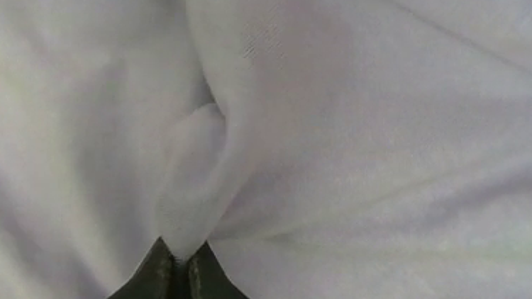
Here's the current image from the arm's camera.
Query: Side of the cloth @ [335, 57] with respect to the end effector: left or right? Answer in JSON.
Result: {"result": "right"}
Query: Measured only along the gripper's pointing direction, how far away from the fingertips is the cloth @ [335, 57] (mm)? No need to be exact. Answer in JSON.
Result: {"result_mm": 56}
